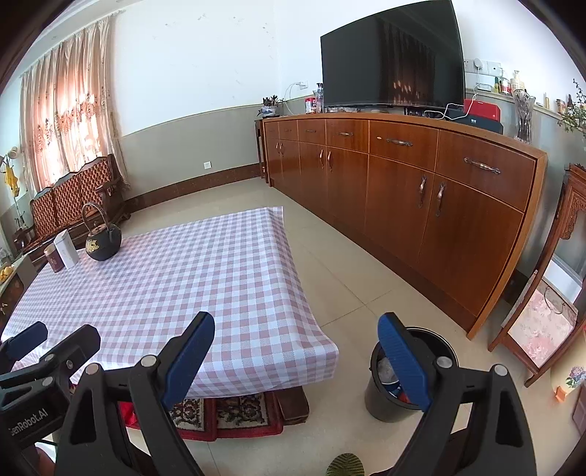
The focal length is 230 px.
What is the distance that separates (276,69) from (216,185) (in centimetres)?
177.6

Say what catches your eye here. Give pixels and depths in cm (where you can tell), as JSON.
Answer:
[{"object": "black trash bin", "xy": [381, 399]}, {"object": "table", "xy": [165, 286], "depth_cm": 42.5}]

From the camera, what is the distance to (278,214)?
71.0cm

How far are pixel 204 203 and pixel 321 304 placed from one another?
1818 mm

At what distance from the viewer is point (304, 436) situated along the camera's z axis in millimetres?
503

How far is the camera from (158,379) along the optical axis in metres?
0.062

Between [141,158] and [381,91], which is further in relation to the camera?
[141,158]

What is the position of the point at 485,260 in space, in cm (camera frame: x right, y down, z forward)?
(67.3, 2.9, 58.4)

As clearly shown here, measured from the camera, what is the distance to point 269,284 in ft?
1.347

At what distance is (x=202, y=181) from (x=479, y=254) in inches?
111.57

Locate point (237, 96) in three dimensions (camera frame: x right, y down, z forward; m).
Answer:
(-0.715, -1.929, 2.240)

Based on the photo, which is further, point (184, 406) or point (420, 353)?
point (184, 406)

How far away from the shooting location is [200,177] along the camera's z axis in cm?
253.8

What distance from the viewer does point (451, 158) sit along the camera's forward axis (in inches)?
23.75

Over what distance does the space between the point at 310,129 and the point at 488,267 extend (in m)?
1.317

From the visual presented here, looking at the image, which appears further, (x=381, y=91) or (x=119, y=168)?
(x=119, y=168)

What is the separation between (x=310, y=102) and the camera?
1.699 m

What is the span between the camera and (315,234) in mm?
1479
